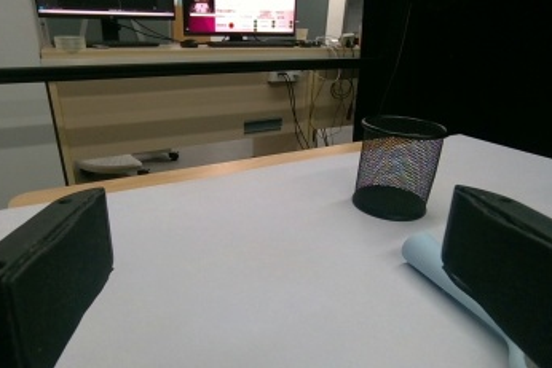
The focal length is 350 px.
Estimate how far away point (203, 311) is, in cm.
25.2
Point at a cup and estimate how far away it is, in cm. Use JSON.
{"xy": [402, 142], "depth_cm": 34.4}
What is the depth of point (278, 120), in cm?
174.0
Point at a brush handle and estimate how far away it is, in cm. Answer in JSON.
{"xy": [421, 249], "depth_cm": 28.9}
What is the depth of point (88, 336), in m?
0.229
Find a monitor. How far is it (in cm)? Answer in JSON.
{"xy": [235, 13], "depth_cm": 176.5}
